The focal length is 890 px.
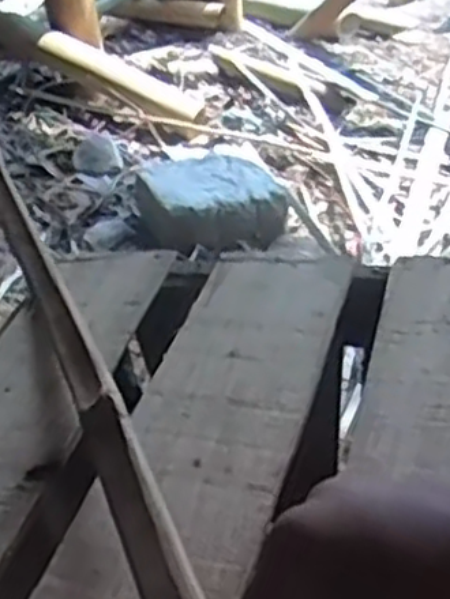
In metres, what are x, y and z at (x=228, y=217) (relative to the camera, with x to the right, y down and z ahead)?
(0.005, -0.123, 1.319)

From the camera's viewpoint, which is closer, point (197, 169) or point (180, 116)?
point (197, 169)

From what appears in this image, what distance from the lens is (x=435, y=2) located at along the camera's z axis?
7.785 ft

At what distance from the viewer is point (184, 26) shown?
2094mm

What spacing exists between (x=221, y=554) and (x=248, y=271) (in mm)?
228

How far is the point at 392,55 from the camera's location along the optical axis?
2013mm

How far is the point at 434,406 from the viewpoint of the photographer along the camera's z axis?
47.0cm

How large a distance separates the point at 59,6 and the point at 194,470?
4.790 ft

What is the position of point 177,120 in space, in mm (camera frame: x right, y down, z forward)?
(-89, -338, 1658)

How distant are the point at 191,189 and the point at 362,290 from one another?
807mm

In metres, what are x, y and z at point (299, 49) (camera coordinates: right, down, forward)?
(0.169, -0.567, 1.979)

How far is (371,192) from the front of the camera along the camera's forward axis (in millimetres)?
1506

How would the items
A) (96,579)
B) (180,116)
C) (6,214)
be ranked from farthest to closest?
(180,116), (6,214), (96,579)

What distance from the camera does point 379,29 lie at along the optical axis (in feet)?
7.019

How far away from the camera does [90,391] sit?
1.600ft

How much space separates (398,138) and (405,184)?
0.187 metres

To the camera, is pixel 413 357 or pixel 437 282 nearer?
pixel 413 357

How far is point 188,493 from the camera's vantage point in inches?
17.48

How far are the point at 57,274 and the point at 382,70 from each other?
4.859 ft

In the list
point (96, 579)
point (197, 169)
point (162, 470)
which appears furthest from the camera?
point (197, 169)

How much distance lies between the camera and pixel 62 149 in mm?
1645

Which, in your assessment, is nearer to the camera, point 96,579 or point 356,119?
point 96,579

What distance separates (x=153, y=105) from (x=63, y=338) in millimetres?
1192
